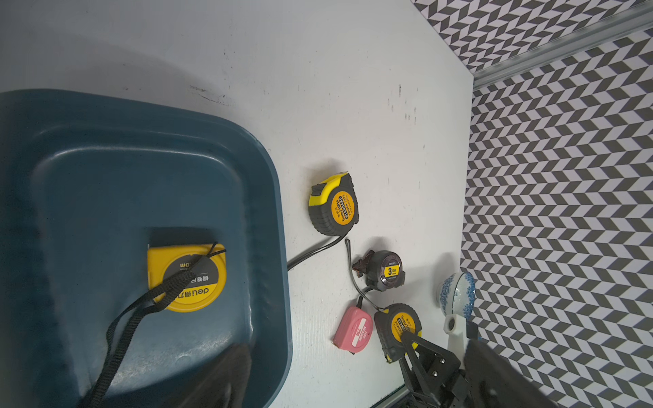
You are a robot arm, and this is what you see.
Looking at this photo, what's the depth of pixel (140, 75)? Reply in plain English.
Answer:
Measured from the camera, pixel (140, 75) is 19.9 cm away.
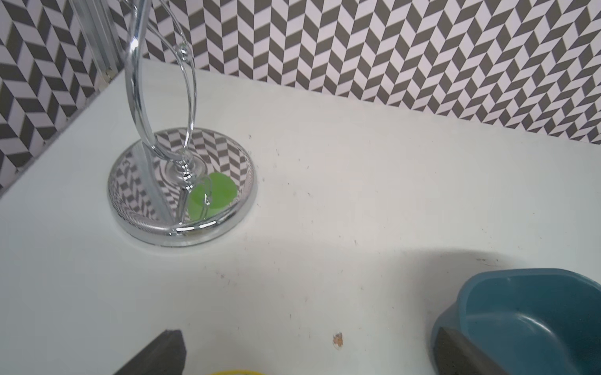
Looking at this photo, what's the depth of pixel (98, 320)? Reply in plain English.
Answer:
Measured from the camera, pixel (98, 320) is 21.2 cm away.
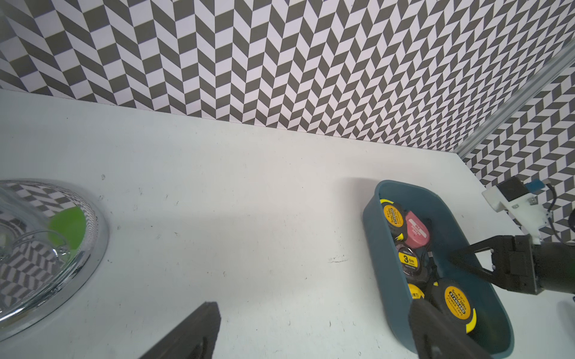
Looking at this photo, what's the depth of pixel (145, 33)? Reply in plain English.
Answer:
Measured from the camera, pixel (145, 33) is 28.4 cm away.
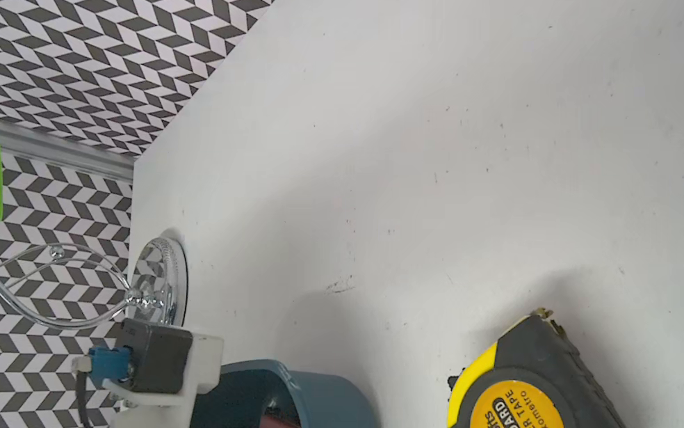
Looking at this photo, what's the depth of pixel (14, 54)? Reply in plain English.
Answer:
Measured from the camera, pixel (14, 54) is 54.3 cm away.
